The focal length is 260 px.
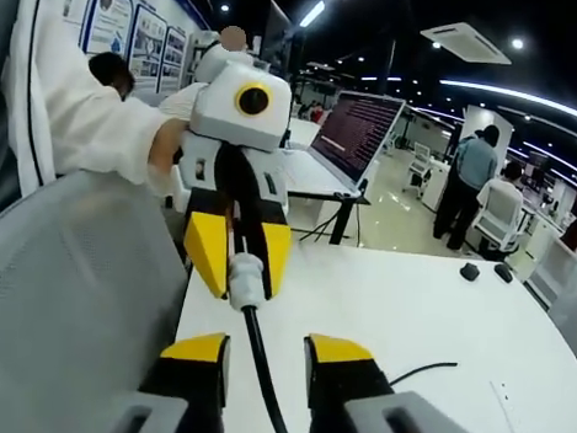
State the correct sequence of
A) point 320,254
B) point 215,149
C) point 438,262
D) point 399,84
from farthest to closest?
1. point 399,84
2. point 438,262
3. point 320,254
4. point 215,149

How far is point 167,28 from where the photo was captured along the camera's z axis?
2.212 metres

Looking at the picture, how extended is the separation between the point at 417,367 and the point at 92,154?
0.566 m

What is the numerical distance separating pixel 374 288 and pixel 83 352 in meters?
0.529

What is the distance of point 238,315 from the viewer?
1.261ft

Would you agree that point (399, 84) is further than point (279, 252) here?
Yes

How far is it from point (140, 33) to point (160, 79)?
0.804 meters

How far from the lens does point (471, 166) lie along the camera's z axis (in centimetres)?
224.5

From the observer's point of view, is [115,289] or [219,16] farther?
[219,16]

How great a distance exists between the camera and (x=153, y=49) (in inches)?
83.11

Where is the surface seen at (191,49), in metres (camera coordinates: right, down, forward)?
(-1.388, -2.488, 3.067)

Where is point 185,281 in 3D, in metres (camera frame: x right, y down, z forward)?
(-0.181, 0.114, 0.422)

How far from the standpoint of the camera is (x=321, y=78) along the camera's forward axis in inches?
182.65

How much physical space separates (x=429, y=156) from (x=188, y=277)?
14.037 ft

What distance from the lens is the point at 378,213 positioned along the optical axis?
3.102 metres

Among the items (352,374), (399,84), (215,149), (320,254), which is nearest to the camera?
(352,374)

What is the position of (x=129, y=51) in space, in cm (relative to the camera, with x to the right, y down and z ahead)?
(-142.7, -155.2, 169.6)

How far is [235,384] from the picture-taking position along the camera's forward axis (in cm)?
27.6

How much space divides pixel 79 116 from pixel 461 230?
10.773 feet

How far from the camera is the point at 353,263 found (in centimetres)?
59.7

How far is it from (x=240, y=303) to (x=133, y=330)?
0.233 m

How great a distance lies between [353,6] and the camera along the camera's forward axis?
2601 millimetres

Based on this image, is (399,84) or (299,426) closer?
(299,426)
